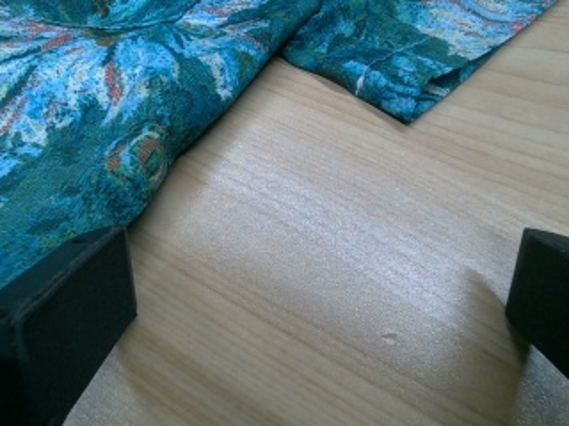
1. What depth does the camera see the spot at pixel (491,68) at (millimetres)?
133 mm
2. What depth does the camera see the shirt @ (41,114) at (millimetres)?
112 mm
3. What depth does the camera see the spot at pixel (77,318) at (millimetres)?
63 mm
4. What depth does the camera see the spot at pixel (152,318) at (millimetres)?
94 mm
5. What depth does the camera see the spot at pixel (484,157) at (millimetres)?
116 mm
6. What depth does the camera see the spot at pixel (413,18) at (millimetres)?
141 mm
